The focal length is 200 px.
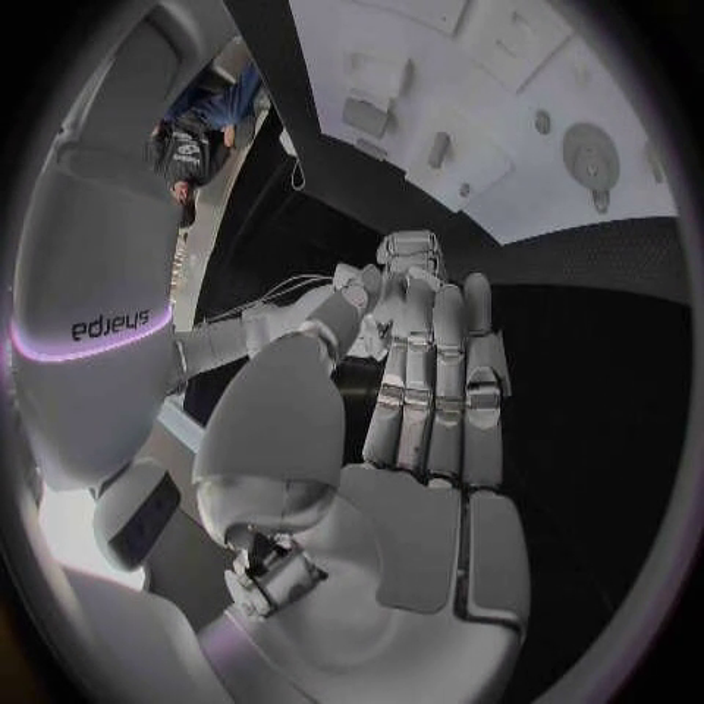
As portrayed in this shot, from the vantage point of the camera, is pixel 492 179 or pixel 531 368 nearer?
pixel 492 179

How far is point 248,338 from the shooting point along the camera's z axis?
0.429 meters

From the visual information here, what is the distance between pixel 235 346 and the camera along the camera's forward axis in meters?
0.433

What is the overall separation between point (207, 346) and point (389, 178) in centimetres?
49.8

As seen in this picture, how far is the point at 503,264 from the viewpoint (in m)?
0.359

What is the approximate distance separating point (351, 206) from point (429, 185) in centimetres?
32.7

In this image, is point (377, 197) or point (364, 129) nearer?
point (364, 129)

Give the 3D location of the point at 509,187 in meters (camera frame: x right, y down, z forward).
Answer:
(0.201, -0.173, 0.176)

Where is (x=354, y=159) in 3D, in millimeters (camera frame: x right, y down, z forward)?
(-2, -300, 315)

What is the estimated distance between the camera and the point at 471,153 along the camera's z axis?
163mm

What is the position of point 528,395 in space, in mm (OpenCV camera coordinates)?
(598, 117, 524)

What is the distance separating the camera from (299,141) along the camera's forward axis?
31.4 cm

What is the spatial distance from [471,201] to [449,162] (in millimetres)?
89

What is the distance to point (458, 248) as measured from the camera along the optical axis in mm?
435

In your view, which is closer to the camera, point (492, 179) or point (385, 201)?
point (492, 179)

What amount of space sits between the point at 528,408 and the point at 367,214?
735 millimetres

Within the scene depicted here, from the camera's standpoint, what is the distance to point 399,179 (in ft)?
1.035

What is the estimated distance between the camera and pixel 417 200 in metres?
0.349

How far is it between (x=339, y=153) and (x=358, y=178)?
72mm

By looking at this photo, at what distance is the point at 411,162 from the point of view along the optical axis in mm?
248

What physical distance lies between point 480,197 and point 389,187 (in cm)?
19.1
